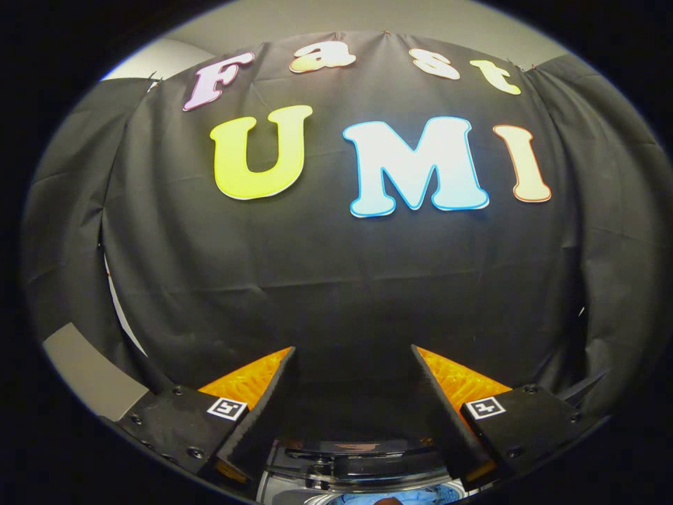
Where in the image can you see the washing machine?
(359, 466)

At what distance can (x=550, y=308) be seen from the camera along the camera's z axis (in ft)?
1.662

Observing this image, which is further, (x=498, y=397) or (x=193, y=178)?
(x=193, y=178)

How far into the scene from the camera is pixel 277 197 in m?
0.586

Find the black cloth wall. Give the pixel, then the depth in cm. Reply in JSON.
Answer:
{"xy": [352, 280], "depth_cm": 58.2}

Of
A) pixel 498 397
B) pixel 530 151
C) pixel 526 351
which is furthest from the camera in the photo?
pixel 526 351

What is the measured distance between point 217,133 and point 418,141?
61.1 cm

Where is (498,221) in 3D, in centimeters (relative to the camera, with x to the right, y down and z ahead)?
(42.8, -10.2, 49.7)

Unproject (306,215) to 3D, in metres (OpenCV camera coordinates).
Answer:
(-0.079, -0.109, 0.582)

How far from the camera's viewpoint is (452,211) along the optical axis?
0.515 meters

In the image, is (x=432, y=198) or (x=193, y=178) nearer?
(x=432, y=198)

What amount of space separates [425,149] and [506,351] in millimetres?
776

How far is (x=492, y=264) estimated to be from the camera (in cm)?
51.4

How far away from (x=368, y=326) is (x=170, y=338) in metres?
0.693

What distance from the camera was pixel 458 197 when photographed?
1.645 ft

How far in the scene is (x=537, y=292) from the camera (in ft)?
1.657

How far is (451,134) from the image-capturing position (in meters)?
0.483

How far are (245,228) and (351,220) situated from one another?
29.3 centimetres

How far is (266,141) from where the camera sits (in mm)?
575
